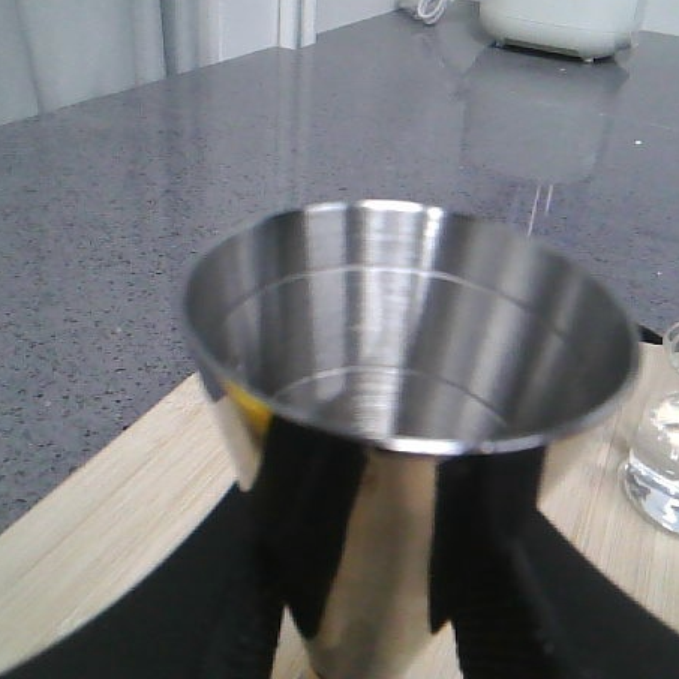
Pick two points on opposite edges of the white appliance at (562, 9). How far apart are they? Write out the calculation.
Actual span ≈ 20.6 cm
Edges: (480, 9), (643, 9)
Span in the image = 643 − 480 = 163 px
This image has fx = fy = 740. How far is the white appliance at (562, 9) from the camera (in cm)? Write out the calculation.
Distance from the camera = focal length × actual span ÷ span in the image = 740 × 20.6 ÷ 163 = 93.5 cm
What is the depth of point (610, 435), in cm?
29.7
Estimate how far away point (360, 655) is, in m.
0.094
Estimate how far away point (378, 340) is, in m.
0.100
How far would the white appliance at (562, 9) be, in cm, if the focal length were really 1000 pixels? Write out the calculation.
Distance from the camera = focal length × actual span ÷ span in the image = 1000 × 20.6 ÷ 163 = 126.4 cm
